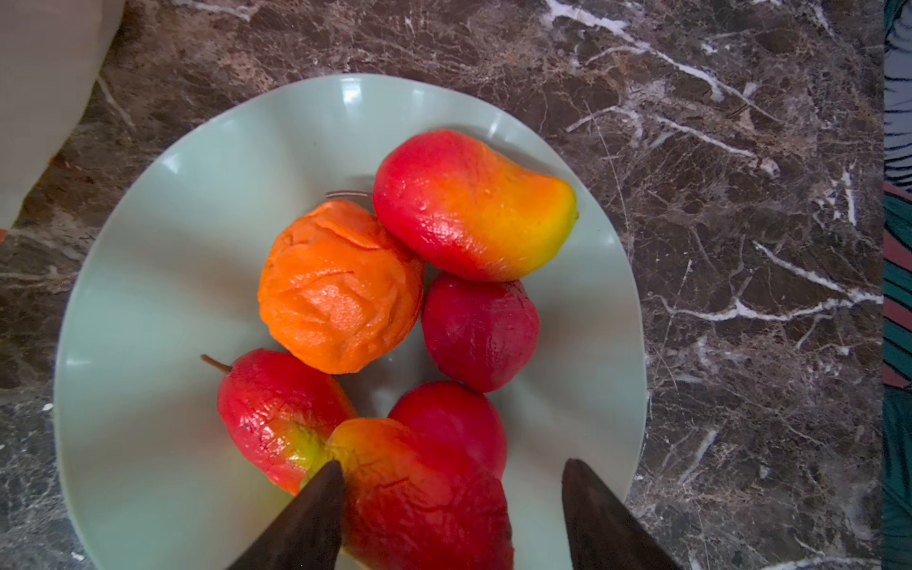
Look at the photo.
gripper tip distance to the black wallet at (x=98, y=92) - Not in frame.
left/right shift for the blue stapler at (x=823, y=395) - Blue stapler not visible.
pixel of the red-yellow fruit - (x=419, y=493)
